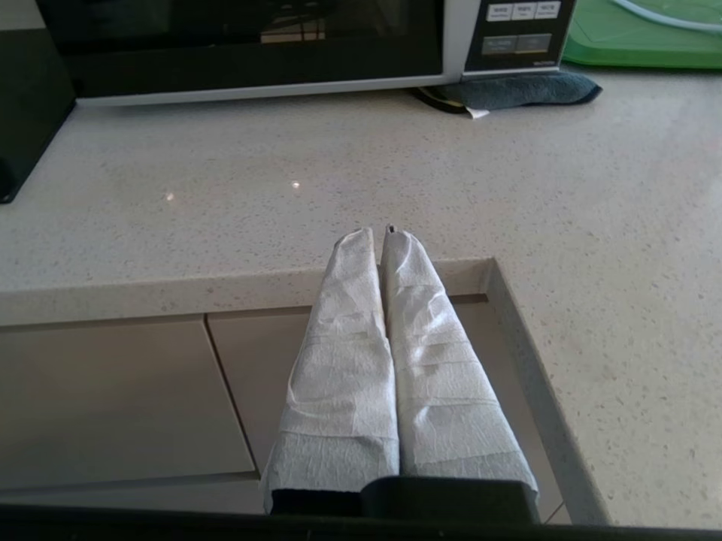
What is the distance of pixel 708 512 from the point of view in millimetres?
233

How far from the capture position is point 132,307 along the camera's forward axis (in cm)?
34.9

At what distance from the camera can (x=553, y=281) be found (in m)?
0.33

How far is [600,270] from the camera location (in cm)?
34.2

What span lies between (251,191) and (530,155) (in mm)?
247

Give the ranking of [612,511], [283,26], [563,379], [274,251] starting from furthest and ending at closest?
[283,26], [274,251], [563,379], [612,511]

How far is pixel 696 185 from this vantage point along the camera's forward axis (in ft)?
1.34

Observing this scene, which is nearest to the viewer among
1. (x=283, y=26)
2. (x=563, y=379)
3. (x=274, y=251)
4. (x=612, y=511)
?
(x=612, y=511)

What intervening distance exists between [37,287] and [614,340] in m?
0.39

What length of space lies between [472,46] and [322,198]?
0.23 m

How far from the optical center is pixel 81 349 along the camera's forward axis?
15.38 inches

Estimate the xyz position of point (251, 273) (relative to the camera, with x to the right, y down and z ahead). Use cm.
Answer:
(-7.9, 0.2, 34.3)

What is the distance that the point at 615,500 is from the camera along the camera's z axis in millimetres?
236

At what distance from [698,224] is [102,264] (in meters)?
0.45

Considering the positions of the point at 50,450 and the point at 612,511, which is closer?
the point at 612,511

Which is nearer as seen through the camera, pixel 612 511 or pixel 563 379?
pixel 612 511

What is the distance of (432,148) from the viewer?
44.4cm

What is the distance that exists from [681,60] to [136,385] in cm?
67.0

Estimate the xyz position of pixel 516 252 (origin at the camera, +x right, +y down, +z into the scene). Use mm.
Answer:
(111, -13, 351)

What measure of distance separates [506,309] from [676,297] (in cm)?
10.9

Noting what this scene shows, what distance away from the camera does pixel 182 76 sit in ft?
1.50

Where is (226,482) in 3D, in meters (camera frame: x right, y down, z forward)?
(-0.172, 0.272, 0.602)
